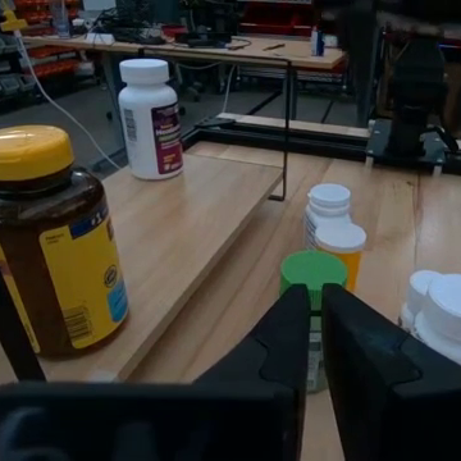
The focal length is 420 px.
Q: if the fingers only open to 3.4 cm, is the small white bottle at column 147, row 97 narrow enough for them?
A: Nope
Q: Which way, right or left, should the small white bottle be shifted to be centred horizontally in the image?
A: right
